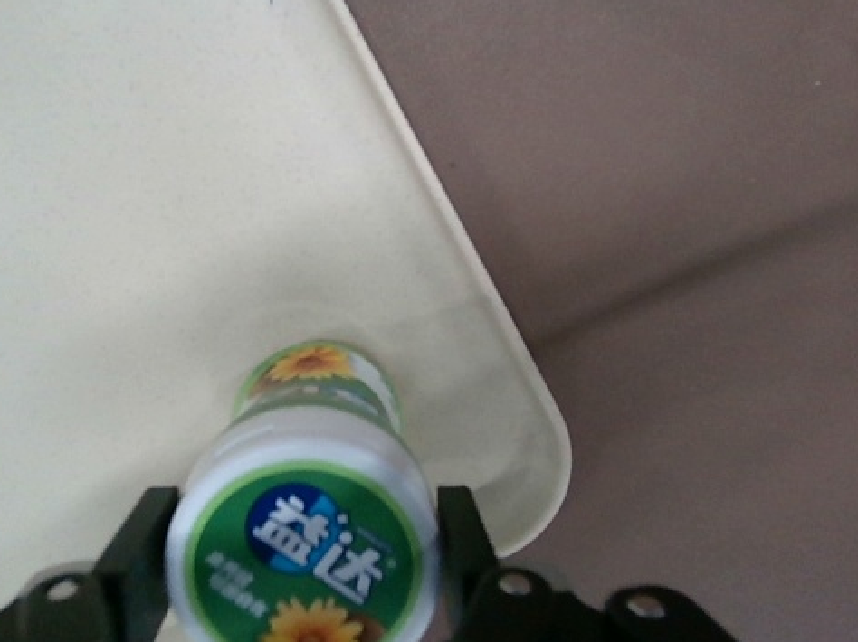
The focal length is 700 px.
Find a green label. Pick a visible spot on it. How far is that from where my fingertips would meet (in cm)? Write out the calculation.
Where the fingertips would meet: at (313, 511), depth: about 15.5 cm
Green label: at (303, 570), depth: about 13.5 cm
Forward = object depth - fingertip depth = 13.5 - 15.5 = -2.0 cm
Right of the fingertips: about -0.1 cm
Down from the fingertips: about 0.5 cm
Total distance = sqrt(forward^2 + right^2 + down^2) = sqrt((-2.0)^2 + (-0.1)^2 + 0.5^2) = 2.1 cm
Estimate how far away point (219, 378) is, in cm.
22.1
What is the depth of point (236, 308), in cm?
21.7
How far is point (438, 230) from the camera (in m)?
0.207
